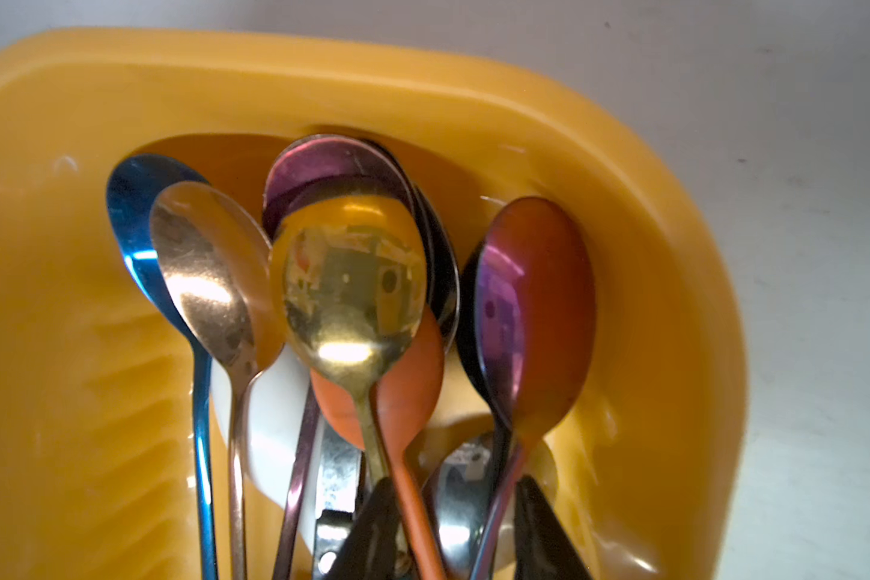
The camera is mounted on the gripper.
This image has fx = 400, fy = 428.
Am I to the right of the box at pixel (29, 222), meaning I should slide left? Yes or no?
yes
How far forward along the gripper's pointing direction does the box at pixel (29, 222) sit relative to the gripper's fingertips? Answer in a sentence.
The remaining forward travel before the fingers are even with the box at pixel (29, 222) is 22mm.
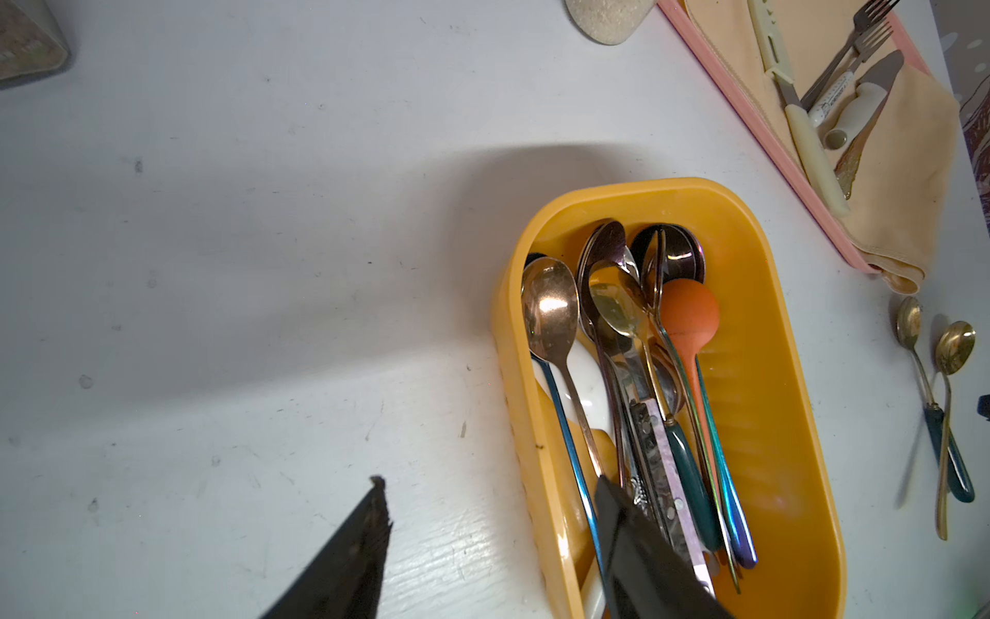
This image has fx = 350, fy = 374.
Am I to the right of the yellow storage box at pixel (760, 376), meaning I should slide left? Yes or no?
no
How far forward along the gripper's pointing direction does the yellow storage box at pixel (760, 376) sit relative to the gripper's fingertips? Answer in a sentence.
The remaining forward travel before the fingers are even with the yellow storage box at pixel (760, 376) is 104mm.
